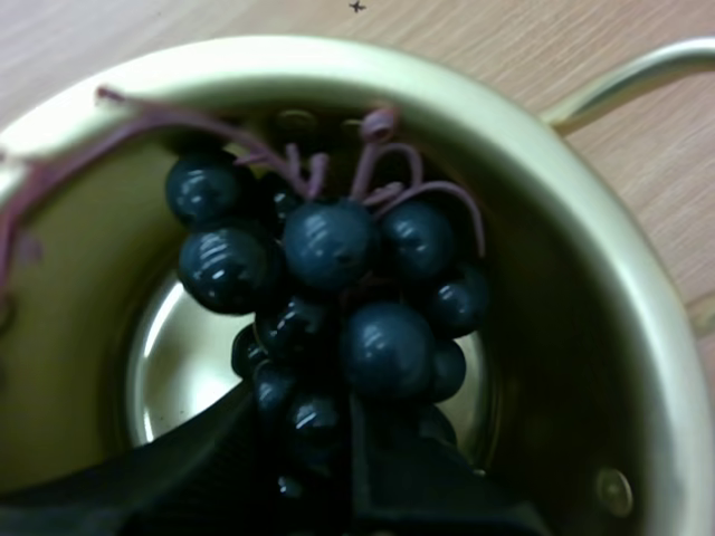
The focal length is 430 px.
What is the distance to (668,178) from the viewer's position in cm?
16.7

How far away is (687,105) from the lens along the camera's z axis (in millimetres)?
168

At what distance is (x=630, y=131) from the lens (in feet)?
0.550

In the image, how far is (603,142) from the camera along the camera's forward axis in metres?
0.168

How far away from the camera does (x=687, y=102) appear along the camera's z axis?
168 millimetres

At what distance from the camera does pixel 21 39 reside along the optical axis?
0.173 m

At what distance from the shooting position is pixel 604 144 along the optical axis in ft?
0.550

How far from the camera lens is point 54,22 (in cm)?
17.3
